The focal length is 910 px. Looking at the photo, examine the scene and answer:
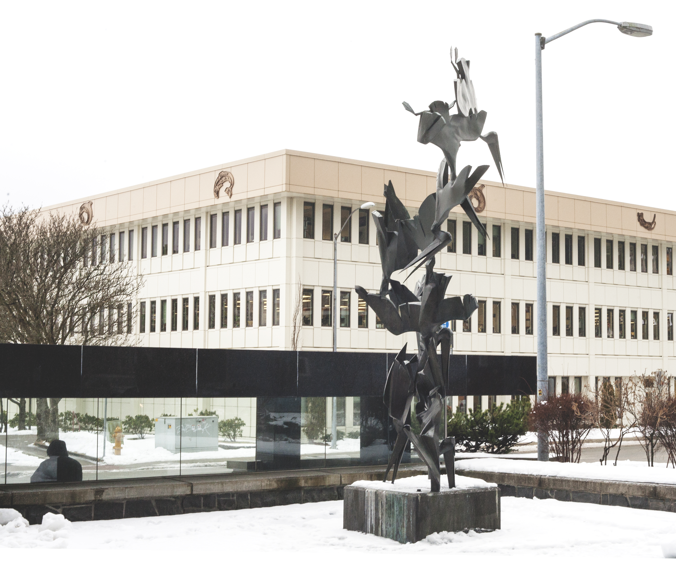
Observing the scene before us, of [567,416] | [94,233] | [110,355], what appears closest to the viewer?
[110,355]

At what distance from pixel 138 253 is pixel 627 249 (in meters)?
28.7

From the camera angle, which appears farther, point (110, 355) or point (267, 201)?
point (267, 201)

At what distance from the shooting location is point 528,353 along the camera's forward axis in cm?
4978

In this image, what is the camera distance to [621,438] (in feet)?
61.3

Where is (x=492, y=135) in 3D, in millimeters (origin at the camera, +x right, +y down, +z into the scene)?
(2374, -2227, 14016)

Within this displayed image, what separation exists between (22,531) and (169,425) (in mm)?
4358

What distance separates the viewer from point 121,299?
36.2 meters

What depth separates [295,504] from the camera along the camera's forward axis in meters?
16.0

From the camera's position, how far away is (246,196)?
42.0m

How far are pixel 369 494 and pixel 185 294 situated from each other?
34.4 m

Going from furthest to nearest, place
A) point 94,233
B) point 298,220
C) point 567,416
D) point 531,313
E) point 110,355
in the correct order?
point 531,313 > point 298,220 > point 94,233 > point 567,416 > point 110,355

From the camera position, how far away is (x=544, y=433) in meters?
18.7

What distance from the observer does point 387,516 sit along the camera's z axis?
41.0 feet

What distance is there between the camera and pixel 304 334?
135ft

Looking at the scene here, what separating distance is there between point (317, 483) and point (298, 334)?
23.5 m

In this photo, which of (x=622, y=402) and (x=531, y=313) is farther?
(x=531, y=313)

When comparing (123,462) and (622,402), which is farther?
(622,402)

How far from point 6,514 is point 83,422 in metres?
2.93

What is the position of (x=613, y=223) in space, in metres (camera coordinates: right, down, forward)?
(15.80, -3.26, 52.41)

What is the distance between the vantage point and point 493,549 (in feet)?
38.3

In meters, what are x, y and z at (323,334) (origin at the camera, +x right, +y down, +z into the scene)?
(-0.67, 2.47, 41.91)

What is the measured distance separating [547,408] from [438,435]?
18.6 ft
